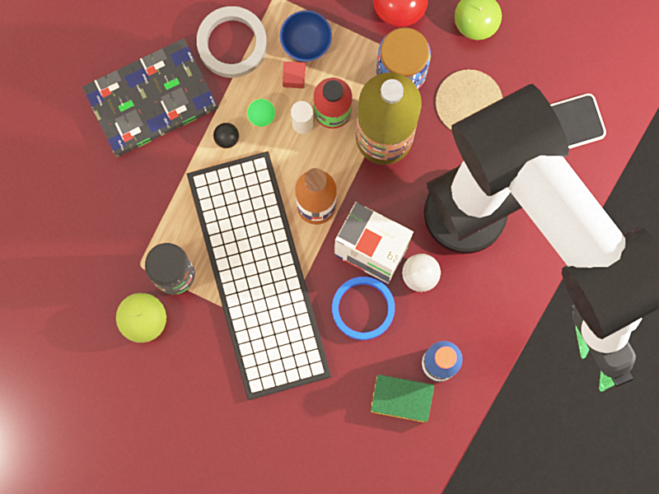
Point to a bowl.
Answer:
[306, 35]

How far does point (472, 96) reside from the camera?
2533mm

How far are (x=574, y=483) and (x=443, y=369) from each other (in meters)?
1.037

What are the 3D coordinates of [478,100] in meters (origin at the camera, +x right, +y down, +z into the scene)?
(0.229, -0.225, 2.532)

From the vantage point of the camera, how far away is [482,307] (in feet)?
8.178

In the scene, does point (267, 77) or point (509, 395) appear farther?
point (509, 395)

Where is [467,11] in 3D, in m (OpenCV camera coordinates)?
(0.209, -0.356, 2.491)

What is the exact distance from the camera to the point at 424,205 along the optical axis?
251.0cm

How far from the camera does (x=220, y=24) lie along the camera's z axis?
255.2cm

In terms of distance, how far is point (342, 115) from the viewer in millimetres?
2454

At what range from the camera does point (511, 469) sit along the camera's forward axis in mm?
3303

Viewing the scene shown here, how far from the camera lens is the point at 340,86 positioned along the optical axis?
240.1 cm

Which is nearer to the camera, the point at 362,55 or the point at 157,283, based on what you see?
the point at 157,283

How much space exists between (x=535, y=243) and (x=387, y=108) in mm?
394

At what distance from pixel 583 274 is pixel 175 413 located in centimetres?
80.5

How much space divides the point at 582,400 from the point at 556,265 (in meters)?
0.883

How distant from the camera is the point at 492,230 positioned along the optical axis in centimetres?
247.3

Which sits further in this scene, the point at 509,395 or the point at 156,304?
the point at 509,395

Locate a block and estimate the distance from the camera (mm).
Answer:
[293, 75], 2507 mm
